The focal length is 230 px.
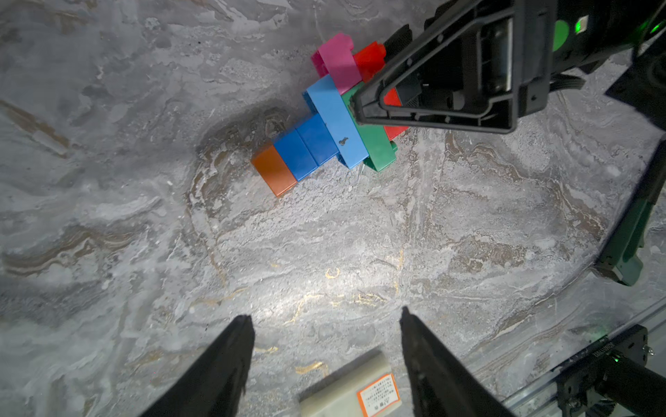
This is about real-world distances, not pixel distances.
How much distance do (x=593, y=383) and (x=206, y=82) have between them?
2.052ft

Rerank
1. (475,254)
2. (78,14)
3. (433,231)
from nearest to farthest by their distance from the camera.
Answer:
(78,14) < (433,231) < (475,254)

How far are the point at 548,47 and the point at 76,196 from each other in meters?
0.313

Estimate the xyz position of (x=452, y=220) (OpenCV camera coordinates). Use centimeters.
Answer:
(14.0, 2.4, 26.1)

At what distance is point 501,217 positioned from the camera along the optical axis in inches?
11.04

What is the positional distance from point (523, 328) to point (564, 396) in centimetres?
13.6

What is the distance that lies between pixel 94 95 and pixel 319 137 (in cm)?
16.0

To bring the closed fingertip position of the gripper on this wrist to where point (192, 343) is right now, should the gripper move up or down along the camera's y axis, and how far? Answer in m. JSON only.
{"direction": "down", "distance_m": 0.065}

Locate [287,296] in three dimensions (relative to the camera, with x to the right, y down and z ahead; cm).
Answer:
(-3.8, 8.7, 21.7)

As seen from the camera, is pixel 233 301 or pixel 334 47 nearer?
pixel 334 47

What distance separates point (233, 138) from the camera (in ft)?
0.626

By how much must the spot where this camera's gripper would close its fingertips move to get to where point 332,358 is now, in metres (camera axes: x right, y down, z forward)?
(0.004, 0.102, 0.141)

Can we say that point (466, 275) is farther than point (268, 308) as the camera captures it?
Yes

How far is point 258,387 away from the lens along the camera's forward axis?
0.714 feet

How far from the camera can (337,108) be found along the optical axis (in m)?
0.170

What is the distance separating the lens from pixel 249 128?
0.634ft

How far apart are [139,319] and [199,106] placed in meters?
0.165

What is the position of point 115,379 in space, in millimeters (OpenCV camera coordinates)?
(-168, 135, 184)

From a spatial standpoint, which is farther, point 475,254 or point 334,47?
point 475,254

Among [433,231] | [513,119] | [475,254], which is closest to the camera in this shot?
[513,119]

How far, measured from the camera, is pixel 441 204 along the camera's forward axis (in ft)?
0.834

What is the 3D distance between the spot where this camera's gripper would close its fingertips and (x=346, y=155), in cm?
11.7

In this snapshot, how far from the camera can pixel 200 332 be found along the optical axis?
7.81 inches

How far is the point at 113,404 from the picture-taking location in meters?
0.186

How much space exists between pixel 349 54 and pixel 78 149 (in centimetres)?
20.2

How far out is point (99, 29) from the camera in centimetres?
16.0

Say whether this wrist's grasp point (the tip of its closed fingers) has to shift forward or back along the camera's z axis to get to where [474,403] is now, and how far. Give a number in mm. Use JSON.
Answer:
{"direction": "back", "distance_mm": 37}
